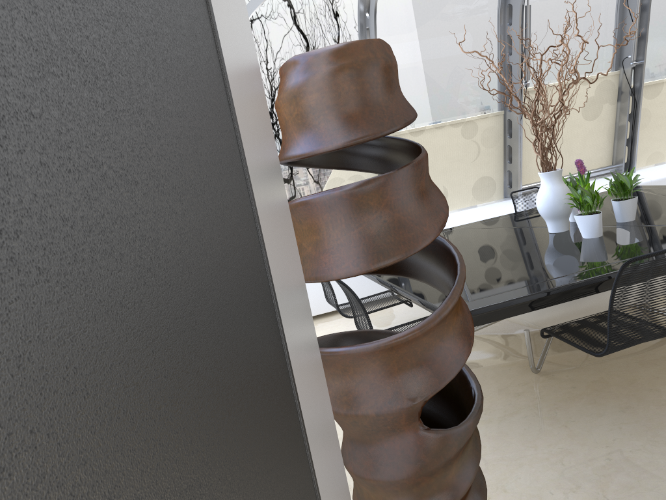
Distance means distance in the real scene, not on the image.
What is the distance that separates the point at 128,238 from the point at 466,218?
627 cm

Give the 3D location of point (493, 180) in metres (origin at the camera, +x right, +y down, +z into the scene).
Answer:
(1.86, -0.81, 6.70)

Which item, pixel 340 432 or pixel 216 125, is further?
pixel 340 432

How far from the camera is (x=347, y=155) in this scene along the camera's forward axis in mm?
1753

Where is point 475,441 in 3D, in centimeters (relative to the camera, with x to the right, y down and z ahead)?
(40, 54, 163)

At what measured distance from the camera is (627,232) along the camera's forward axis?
3604 millimetres

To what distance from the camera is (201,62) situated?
45 cm

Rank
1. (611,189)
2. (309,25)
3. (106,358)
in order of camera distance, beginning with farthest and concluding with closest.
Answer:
(309,25) → (611,189) → (106,358)

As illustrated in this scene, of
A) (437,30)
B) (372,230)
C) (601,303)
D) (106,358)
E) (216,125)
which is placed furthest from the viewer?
(437,30)

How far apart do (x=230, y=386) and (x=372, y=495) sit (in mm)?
1370

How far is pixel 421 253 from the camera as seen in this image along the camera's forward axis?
175 cm

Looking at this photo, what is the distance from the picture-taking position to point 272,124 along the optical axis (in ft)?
19.2

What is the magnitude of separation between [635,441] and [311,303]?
3.63 meters

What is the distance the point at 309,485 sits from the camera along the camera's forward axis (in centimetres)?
56

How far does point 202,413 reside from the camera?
0.30 meters

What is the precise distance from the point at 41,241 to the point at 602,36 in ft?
24.2

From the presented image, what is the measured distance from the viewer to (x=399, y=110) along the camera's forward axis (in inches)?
56.9

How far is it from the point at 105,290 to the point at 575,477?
276 centimetres

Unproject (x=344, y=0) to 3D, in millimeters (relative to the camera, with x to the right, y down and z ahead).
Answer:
(108, -2363, 5463)

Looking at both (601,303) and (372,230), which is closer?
(372,230)

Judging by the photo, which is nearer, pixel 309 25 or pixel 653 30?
pixel 309 25

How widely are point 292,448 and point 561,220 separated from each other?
386 centimetres

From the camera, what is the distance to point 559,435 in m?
2.88
